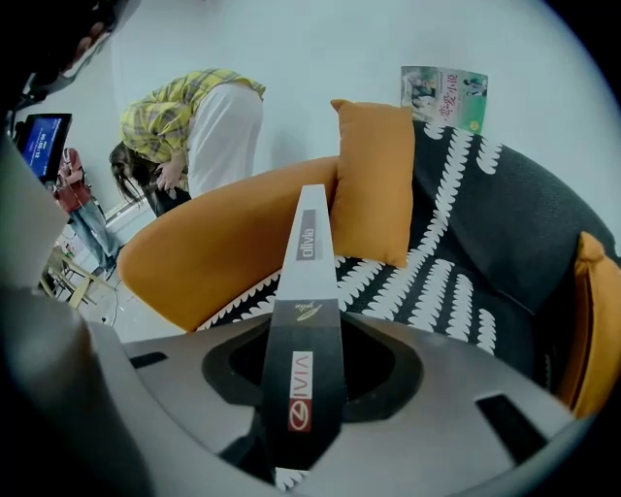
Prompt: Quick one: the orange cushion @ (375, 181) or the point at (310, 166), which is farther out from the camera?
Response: point at (310, 166)

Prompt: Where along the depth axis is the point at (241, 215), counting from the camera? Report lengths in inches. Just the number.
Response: 8.3

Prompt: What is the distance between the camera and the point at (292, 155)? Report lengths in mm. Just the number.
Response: 684

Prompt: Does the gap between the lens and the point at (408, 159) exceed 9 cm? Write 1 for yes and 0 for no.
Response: 1

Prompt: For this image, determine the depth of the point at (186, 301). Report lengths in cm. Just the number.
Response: 17.5

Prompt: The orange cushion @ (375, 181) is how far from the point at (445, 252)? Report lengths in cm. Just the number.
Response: 24.3

